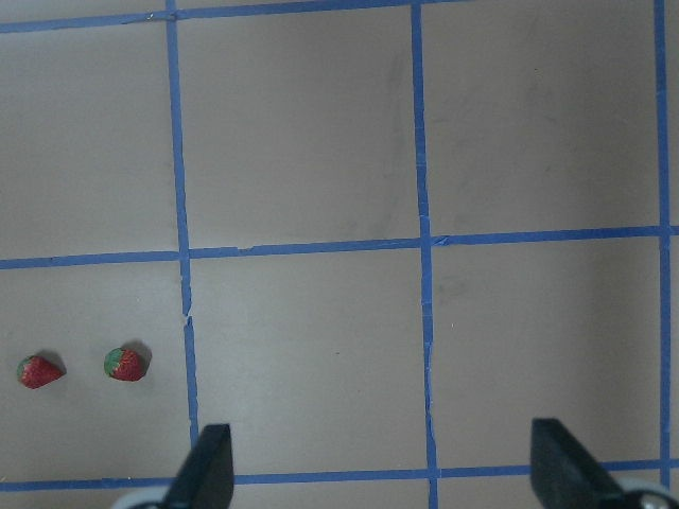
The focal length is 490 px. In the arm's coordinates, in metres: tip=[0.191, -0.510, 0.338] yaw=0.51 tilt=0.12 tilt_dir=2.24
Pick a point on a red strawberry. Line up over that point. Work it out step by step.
Red strawberry: at (36, 371)
Spot straight below the gripper: (363, 316)
Gap right in the picture ≈ -0.323 m
Gap up in the picture ≈ -0.044 m
Picture right, in the arm's axes = (cos(yaw), sin(yaw)) = (cos(0.51), sin(0.51)) = (0.873, 0.488)
Picture up, in the arm's axes = (-sin(yaw), cos(yaw)) = (-0.488, 0.873)
Move = gap right · picture right + gap up · picture up = -0.323 · (0.873, 0.488) + (-0.044) · (-0.488, 0.873) = (-0.261, -0.196) m
Target = tip + move = (0.191, -0.510) + (-0.261, -0.196) = (-0.070, -0.706) m
Distance to move = √((-0.261)² + (-0.196)²) = 0.326 m
Lined up already (within 0.02 m)? 0.326 ≥ 0.02, so no
